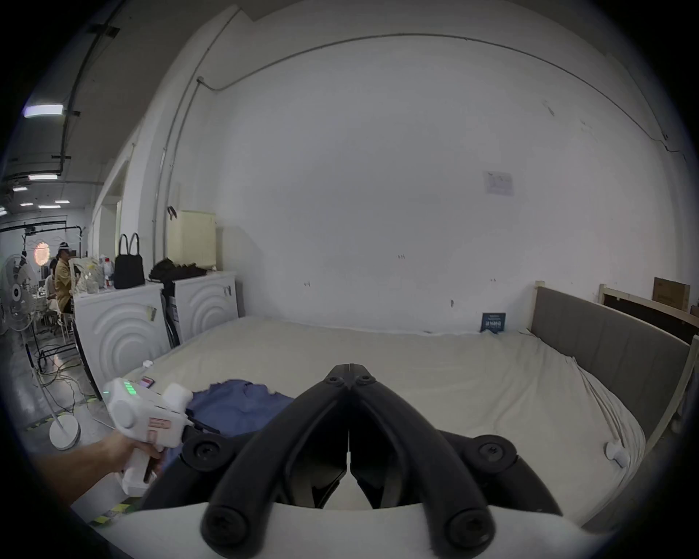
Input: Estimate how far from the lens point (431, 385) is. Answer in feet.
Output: 2.2
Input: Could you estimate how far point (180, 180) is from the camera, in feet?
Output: 5.1
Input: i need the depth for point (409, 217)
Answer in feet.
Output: 4.1
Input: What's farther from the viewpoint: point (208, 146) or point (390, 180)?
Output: point (208, 146)
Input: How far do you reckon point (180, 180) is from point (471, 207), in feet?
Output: 8.8
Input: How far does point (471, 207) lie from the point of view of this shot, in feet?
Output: 3.7
